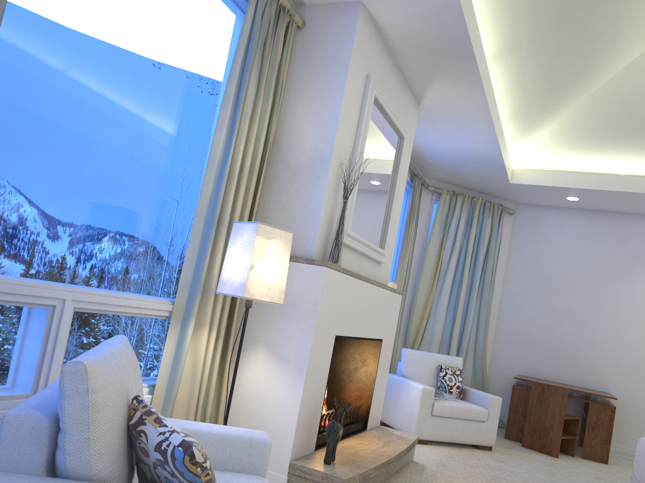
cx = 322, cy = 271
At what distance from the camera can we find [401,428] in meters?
4.55

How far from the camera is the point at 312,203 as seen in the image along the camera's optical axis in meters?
2.82

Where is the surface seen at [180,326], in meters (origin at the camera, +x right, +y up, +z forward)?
(-0.62, -0.24, 2.45)

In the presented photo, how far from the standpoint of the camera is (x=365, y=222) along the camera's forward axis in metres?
3.37

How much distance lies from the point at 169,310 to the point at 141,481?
1.16 meters

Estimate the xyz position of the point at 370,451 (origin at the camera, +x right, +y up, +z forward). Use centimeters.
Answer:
(27, -101, 312)

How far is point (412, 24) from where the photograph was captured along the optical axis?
119 inches

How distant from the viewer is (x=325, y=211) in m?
2.83

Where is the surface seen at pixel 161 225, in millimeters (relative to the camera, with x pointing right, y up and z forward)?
(-698, 200, 2418)

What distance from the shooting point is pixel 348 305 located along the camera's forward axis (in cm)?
303

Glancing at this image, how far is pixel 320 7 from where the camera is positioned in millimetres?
2964

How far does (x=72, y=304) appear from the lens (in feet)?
6.42

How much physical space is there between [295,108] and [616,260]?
14.6ft

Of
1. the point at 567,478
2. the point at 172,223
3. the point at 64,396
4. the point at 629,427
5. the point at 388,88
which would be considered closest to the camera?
the point at 64,396

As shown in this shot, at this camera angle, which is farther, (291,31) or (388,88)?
(388,88)

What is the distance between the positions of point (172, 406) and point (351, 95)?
178cm

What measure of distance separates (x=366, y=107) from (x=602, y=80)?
2733 mm

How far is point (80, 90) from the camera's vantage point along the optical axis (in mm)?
1940

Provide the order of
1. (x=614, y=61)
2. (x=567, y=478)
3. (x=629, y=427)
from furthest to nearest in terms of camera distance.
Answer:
1. (x=629, y=427)
2. (x=614, y=61)
3. (x=567, y=478)

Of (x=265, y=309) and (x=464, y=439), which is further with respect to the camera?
(x=464, y=439)

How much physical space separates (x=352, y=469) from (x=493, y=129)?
2852mm

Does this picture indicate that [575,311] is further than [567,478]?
Yes

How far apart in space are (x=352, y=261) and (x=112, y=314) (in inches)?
59.8
